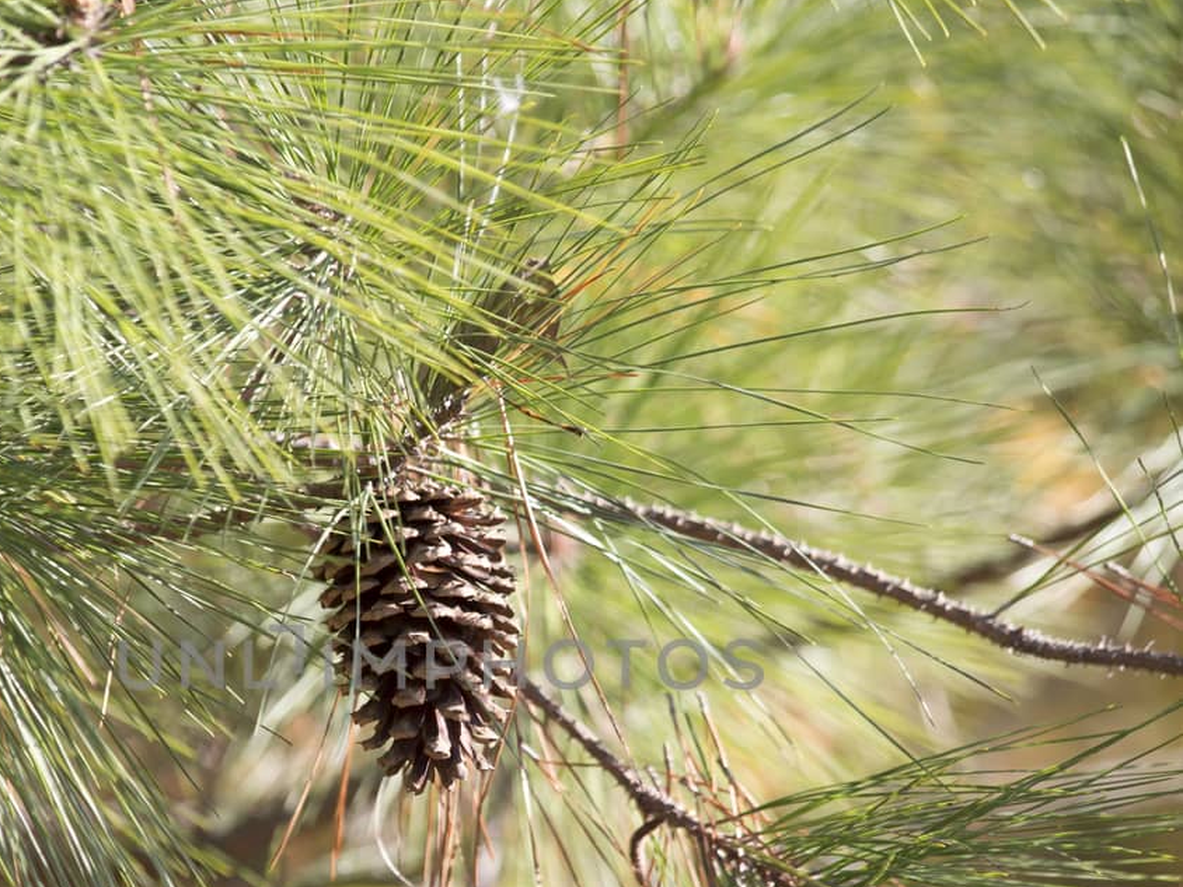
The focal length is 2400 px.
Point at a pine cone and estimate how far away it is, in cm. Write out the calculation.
Position in the image: (426, 629)
Opposite edges: (416, 472), (442, 788)
Size in the image = sqrt((442 - 416)^2 + (788 - 472)^2) = 317 px
Actual size ≈ 9.4 cm
Distance = focal length * actual size / size in the image = 2400 * 9.4 / 317 = 71.2 cm
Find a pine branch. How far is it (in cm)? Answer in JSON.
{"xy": [684, 817], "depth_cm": 77.4}
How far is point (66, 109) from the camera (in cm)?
62.4
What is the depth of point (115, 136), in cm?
63.7
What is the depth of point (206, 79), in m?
0.660
